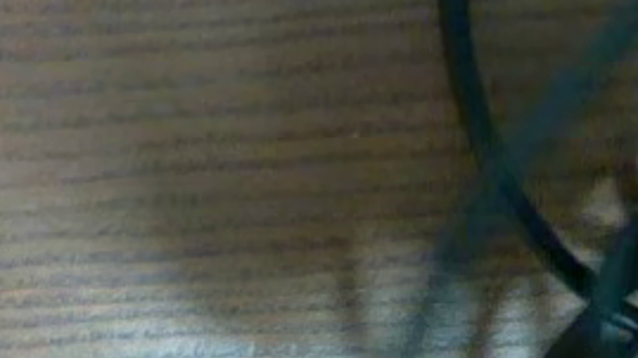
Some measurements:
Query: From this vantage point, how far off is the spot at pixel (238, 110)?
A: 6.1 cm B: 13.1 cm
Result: B: 13.1 cm
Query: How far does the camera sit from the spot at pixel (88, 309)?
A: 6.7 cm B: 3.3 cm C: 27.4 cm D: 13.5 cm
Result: D: 13.5 cm
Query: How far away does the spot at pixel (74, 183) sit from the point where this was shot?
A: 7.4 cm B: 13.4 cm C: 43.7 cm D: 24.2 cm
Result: B: 13.4 cm
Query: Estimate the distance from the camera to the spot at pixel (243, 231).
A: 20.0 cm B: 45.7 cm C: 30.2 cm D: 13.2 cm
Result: D: 13.2 cm
